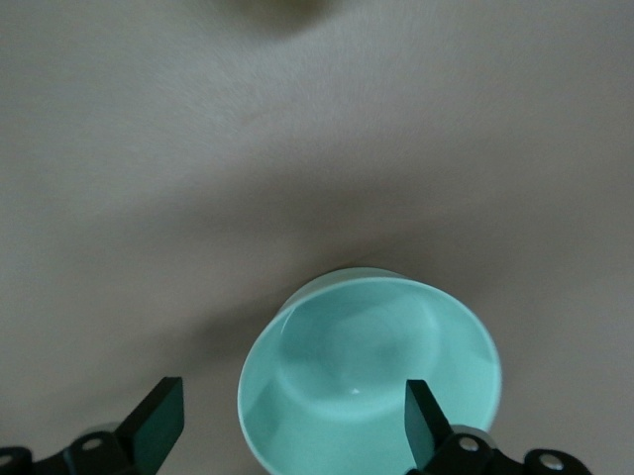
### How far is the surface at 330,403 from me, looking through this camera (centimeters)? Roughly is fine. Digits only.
22

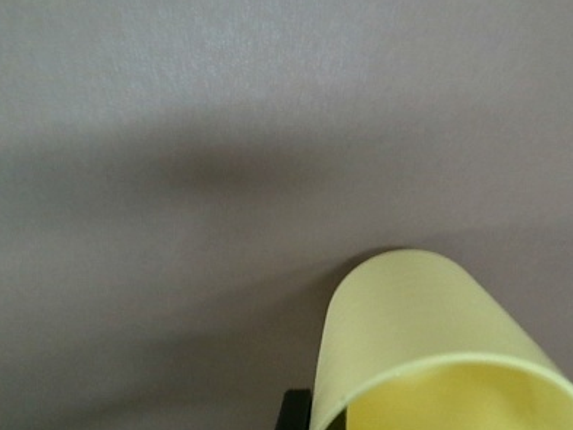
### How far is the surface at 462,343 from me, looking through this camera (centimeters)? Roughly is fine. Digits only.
12

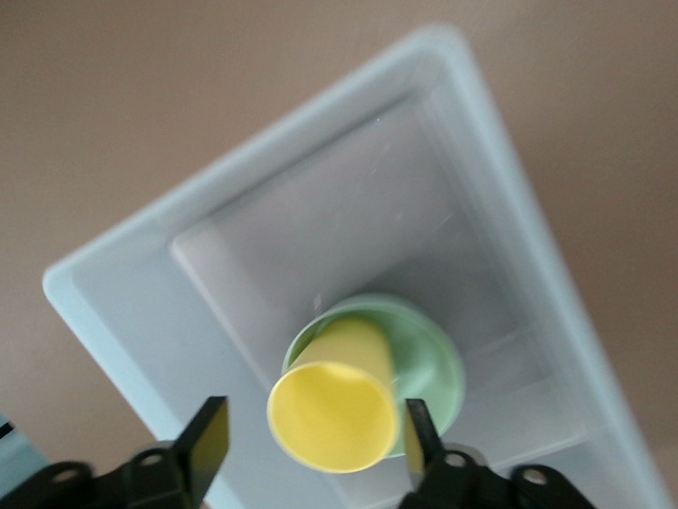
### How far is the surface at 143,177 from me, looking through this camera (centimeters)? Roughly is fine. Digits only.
30

